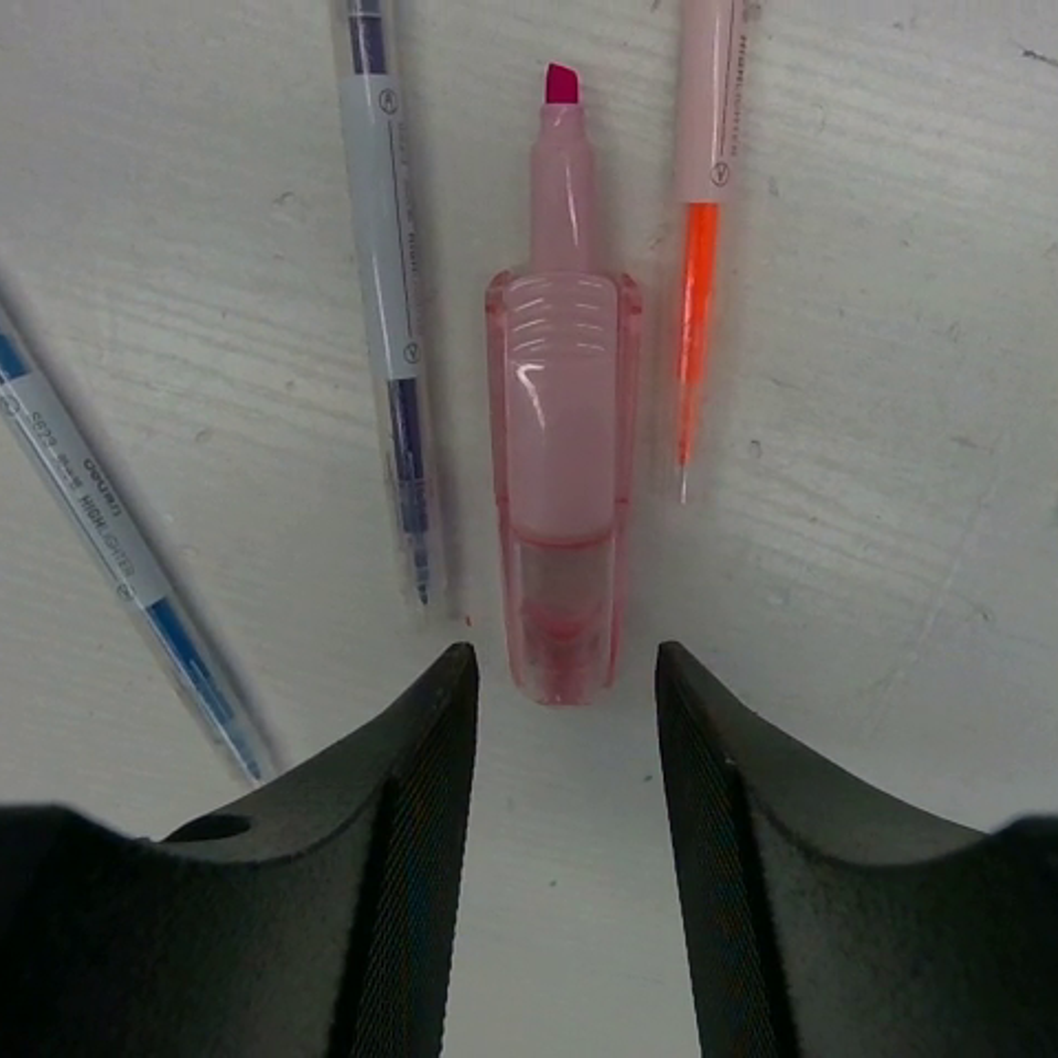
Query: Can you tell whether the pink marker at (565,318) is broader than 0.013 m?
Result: yes
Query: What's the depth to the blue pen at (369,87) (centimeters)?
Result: Around 13.7 cm.
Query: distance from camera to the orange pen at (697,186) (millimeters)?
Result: 139 mm, roughly.
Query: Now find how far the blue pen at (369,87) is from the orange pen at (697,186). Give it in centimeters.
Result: Just about 5.5 cm.
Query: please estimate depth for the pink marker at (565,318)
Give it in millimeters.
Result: Roughly 145 mm from the viewpoint.
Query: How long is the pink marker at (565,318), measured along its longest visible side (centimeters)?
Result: around 11.2 cm
